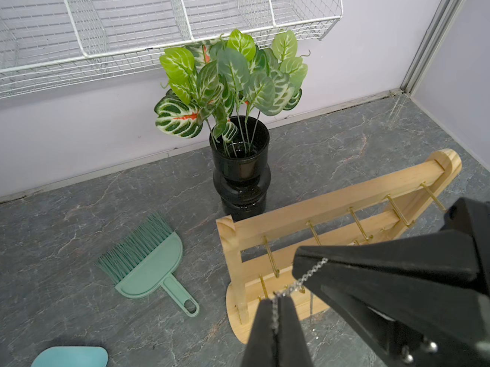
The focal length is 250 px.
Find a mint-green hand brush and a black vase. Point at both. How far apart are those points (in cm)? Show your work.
Mint-green hand brush: pixel (143, 260), depth ~ 44.1 cm
Black vase: pixel (242, 173), depth ~ 38.2 cm
Difference across the image ~ 23.1 cm
Depth difference = 44.1 - 38.2 = 5.9 cm
Distance = sqrt(difference across the image**2 + depth difference**2) = sqrt(23.1**2 + 5.9**2) = 23.8 cm
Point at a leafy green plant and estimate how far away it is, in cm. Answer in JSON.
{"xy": [225, 74], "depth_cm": 33.9}
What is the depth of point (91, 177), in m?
0.550
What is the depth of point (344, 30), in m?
0.588
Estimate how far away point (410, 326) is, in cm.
9.7
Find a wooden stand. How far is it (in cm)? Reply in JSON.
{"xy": [409, 188], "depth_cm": 23.6}
